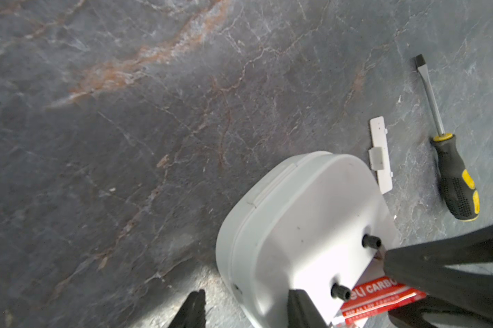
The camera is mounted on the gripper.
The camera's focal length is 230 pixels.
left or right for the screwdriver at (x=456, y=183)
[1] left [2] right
2

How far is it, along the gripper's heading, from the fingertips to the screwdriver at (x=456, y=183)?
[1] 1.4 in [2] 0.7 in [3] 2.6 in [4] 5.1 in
4

